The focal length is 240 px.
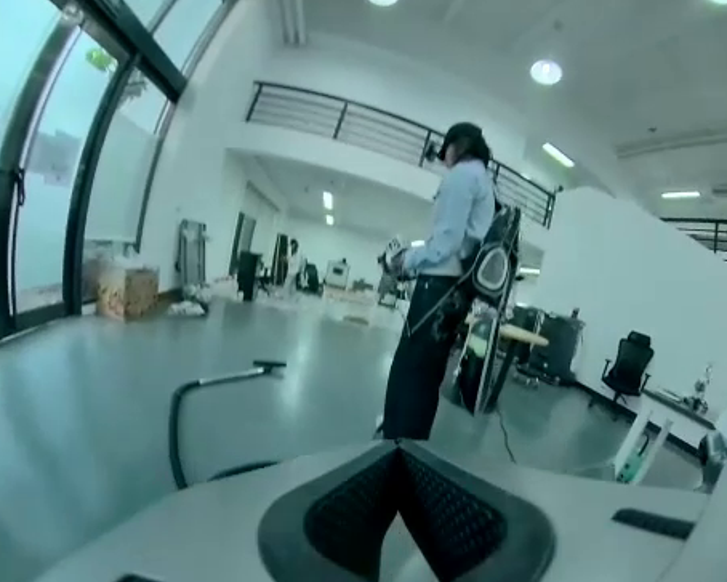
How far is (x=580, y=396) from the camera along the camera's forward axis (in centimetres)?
271.2

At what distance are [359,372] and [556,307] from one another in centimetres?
428.7

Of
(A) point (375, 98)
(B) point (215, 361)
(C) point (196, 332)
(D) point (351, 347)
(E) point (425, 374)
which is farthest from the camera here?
(A) point (375, 98)

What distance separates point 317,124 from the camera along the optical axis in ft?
12.544

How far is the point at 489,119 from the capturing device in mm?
4194

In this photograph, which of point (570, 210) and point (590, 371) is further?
point (570, 210)

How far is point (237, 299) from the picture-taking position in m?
4.205

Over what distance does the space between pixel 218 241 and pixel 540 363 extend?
624.7 cm

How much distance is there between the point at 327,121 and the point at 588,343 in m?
6.015

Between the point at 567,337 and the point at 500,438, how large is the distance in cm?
301.8

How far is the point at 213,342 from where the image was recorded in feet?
6.920

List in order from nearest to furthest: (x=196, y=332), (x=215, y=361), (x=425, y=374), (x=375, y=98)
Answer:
(x=425, y=374) → (x=215, y=361) → (x=196, y=332) → (x=375, y=98)

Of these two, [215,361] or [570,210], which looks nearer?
[215,361]

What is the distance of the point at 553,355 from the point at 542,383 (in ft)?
2.050

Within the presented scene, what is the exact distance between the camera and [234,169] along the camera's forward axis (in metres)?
4.112

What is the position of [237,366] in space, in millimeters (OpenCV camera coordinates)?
(-997, 562, 1777)

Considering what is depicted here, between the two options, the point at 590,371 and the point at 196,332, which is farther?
the point at 590,371

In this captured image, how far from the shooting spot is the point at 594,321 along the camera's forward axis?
318.1 cm

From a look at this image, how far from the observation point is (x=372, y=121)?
12.737 feet

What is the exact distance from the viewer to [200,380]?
143.1 centimetres

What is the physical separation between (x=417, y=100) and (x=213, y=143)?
3492 millimetres

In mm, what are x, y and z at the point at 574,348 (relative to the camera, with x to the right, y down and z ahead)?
(3608, 907, 3195)

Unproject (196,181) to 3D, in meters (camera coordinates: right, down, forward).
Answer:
(-2.412, -1.600, 3.145)
